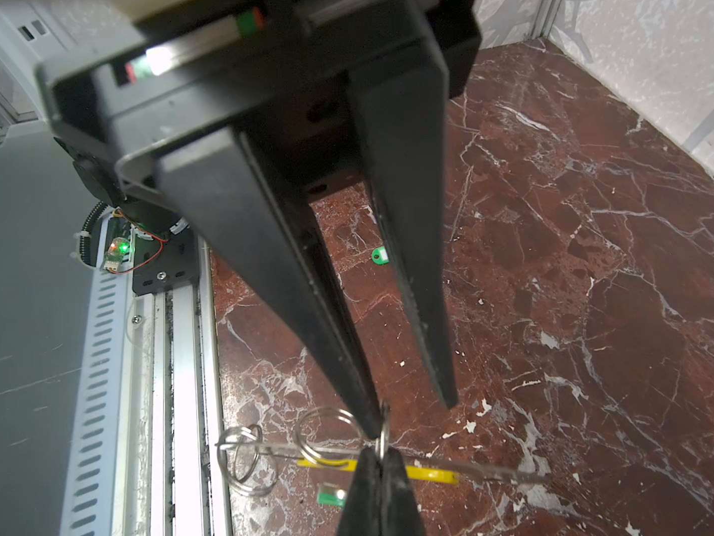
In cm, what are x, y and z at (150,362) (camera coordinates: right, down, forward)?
(-21.1, 9.0, 36.1)

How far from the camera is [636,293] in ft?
1.23

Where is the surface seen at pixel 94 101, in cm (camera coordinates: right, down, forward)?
(-5.8, -3.5, 7.9)

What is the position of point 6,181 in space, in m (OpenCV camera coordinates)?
(-0.501, -0.116, 0.516)

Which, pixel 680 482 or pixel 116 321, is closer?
pixel 680 482

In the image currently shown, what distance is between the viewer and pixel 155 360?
36.1 centimetres

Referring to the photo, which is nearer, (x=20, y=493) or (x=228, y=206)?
(x=228, y=206)

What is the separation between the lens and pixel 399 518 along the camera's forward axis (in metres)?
0.07

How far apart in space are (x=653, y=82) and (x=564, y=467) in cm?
61.4

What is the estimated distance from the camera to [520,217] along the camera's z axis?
440mm

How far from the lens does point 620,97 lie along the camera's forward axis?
57.2 cm

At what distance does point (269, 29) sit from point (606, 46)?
2.620 feet

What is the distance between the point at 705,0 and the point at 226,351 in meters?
0.78

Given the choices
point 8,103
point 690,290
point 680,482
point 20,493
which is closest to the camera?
point 680,482

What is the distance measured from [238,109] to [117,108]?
0.99 inches

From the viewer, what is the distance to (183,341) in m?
0.37

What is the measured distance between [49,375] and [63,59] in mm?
403

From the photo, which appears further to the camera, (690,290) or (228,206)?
(690,290)

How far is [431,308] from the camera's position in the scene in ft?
0.27

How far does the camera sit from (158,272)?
1.346 ft

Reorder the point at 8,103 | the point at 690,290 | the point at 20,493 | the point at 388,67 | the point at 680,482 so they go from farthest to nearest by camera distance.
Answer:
1. the point at 8,103
2. the point at 690,290
3. the point at 20,493
4. the point at 680,482
5. the point at 388,67

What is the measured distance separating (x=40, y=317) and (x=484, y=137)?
0.62 m

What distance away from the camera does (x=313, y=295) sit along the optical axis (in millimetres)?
79
